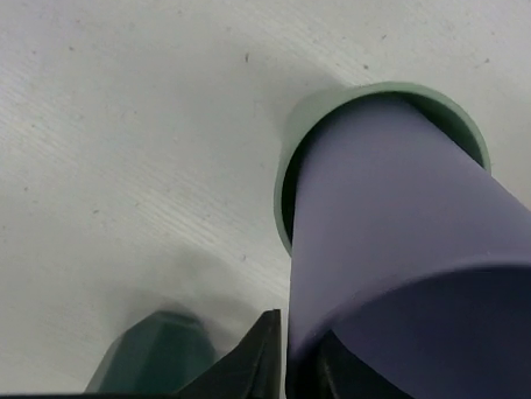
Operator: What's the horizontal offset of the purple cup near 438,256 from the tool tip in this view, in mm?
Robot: Right 34 millimetres.
